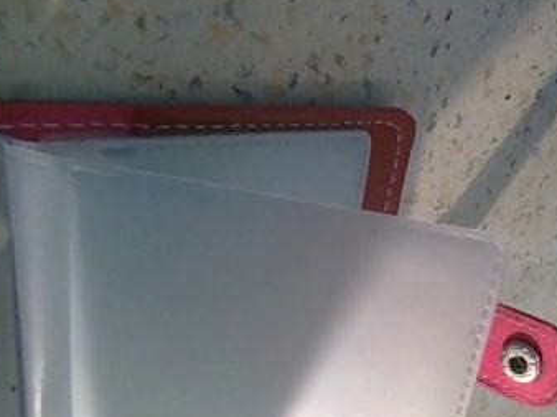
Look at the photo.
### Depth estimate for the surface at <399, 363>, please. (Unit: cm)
7.5cm.

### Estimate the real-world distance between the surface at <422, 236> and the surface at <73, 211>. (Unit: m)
0.049m.

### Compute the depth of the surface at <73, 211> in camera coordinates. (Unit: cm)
9.1cm.

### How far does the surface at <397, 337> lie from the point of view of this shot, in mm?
74mm.

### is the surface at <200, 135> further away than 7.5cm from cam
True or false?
True.

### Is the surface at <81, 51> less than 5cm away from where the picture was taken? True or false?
False.

